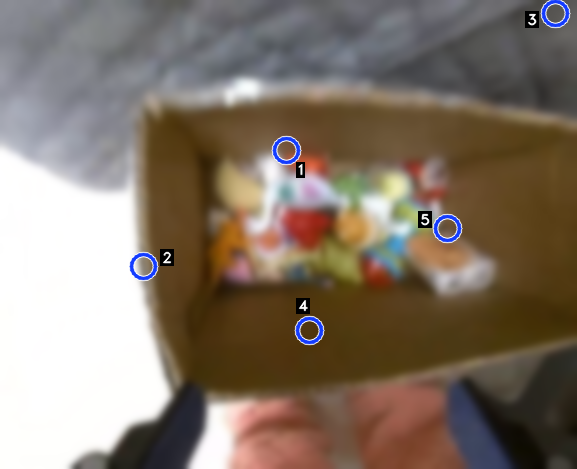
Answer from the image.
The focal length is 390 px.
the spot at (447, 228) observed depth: 58 cm
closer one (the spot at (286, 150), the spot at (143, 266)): The spot at (143, 266)
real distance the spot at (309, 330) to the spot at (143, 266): 20 cm
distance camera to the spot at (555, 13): 15 cm
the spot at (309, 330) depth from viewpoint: 37 cm
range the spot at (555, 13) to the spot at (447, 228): 46 cm
